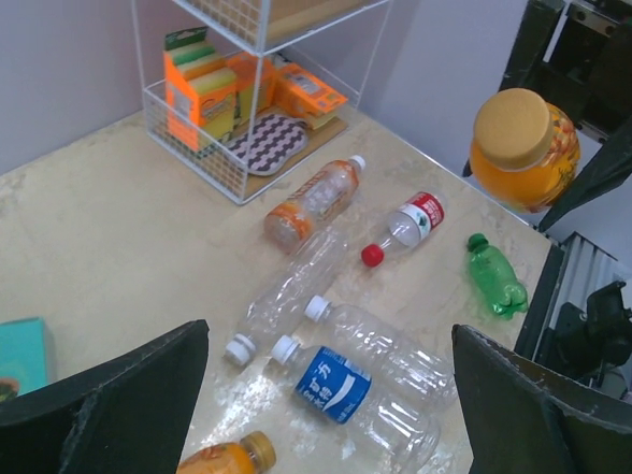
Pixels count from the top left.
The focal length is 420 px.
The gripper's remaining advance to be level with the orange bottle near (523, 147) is 11.1 cm.
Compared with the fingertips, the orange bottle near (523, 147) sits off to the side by 10.1 cm to the right.
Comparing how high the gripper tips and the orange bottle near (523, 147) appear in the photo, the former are lower.
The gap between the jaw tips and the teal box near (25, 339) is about 39.8 cm.
